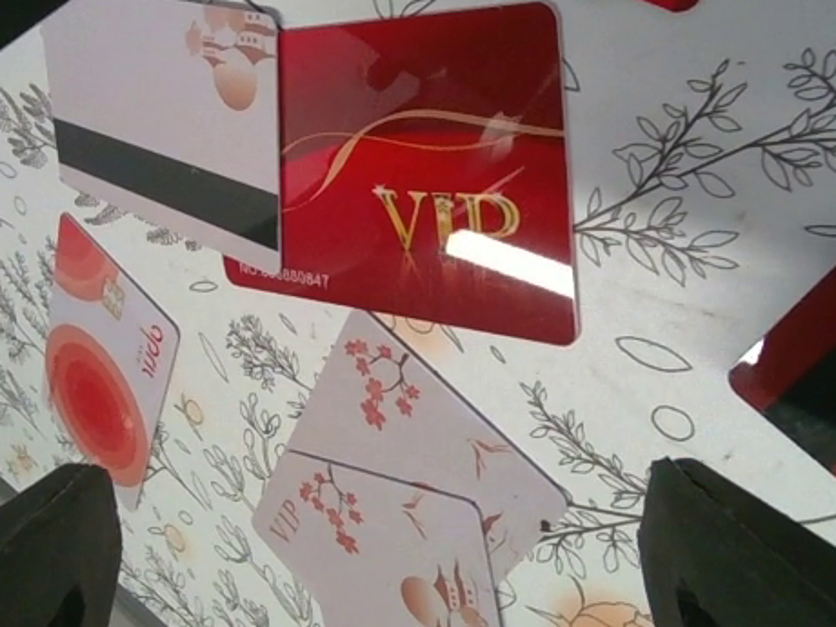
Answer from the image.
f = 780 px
Should the robot move its gripper left or right to get away from the red-circle card at pixel (115, 337)?
Answer:
right
Direction check: does moving the red-circle card at pixel (115, 337) to the red credit card at pixel (418, 97) mean going left or right in the image?
Answer:
right
To bring the red-circle card at pixel (115, 337) to the pale pinkish VIP card at pixel (388, 420), should the robot move it toward the left or the right side of the image?
Answer:
right
quick one: in the image, would the red-circle card at pixel (115, 337) go down or up to get to the red credit card at pixel (418, 97)?
Answer:
up
If the red-circle card at pixel (115, 337) is the reference, is the red credit card at pixel (418, 97) closer to the camera or farther away?
Answer:
closer
